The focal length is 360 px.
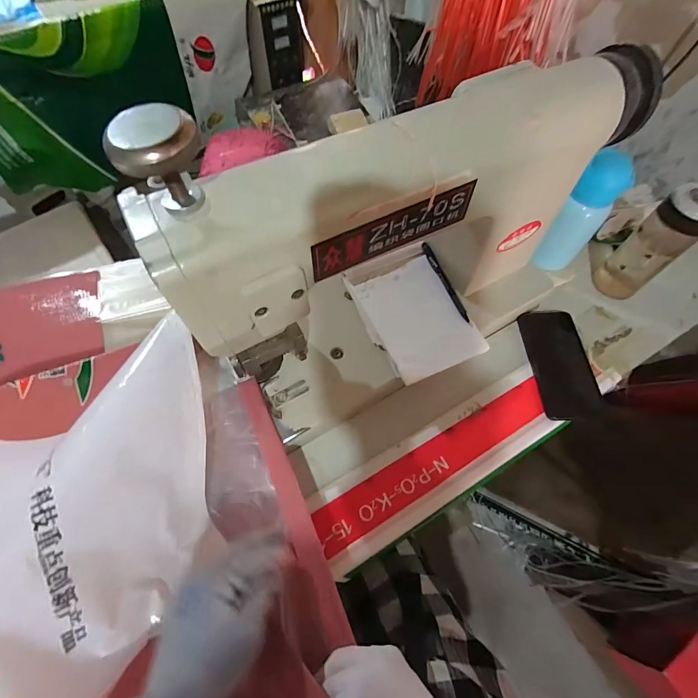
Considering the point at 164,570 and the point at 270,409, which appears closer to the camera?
the point at 164,570

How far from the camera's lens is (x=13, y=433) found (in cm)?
35.3

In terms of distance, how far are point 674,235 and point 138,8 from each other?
144.0cm

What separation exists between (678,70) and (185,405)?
937 millimetres

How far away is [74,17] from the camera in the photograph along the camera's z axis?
3.187 feet

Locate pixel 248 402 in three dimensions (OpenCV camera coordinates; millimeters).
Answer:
(-121, 64, 426)

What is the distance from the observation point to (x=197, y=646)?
0.824ft

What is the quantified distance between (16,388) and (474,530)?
108.7cm

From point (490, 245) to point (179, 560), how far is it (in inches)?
18.86

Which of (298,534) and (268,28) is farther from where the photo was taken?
(268,28)

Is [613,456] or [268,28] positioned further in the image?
[268,28]

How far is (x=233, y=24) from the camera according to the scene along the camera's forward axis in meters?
1.175

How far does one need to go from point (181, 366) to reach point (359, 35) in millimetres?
1387

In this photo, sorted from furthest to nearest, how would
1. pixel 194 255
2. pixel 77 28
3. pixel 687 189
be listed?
pixel 77 28, pixel 687 189, pixel 194 255

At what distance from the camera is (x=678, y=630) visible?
57.4cm

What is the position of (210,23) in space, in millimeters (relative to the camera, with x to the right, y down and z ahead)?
(-441, -1036, 1137)

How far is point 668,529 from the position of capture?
692 mm

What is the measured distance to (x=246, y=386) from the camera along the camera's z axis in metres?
0.438

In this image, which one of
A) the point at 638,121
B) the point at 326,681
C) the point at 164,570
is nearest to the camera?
the point at 326,681

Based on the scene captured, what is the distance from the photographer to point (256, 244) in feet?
0.834

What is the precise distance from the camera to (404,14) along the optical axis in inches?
41.35

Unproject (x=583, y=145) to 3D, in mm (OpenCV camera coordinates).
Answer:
(246, -214, 374)

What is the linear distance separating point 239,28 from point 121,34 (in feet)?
1.207
